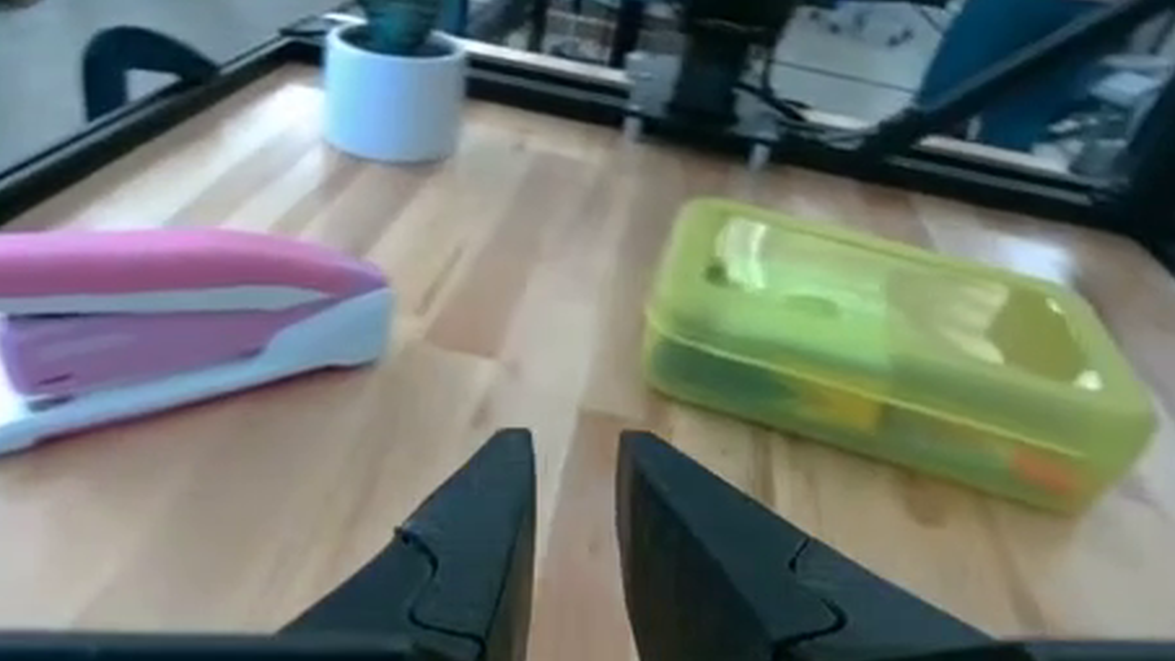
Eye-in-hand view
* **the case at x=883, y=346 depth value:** 14.1 inches
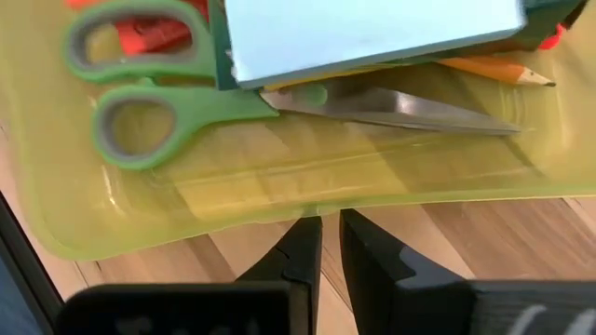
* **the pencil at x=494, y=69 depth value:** 4.5 inches
